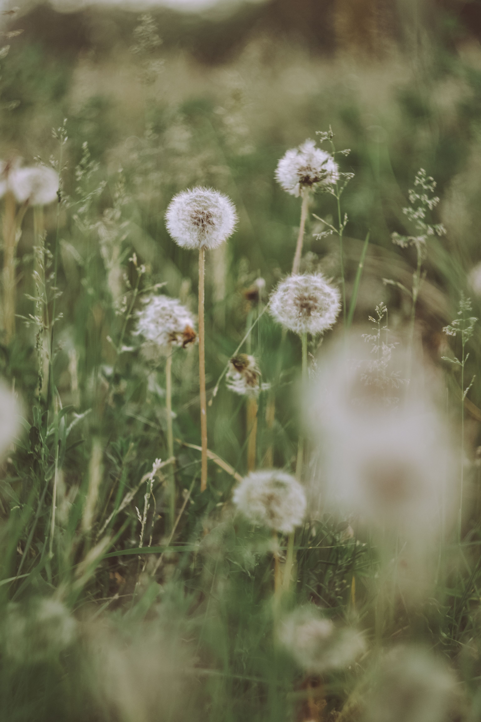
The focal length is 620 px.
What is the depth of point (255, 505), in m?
0.36
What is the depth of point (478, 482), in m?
0.47
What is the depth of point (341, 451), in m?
0.40
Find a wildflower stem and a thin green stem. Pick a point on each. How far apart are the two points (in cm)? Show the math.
Wildflower stem: at (201, 365), depth ≈ 38.2 cm
Thin green stem: at (169, 434), depth ≈ 41.9 cm
Difference in the image plane ≈ 5.2 cm
Depth difference = 41.9 - 38.2 = 3.7 cm
Total distance = √(difference in the image plane² + depth difference²) = √(5.2² + 3.7²) = 6.4 cm
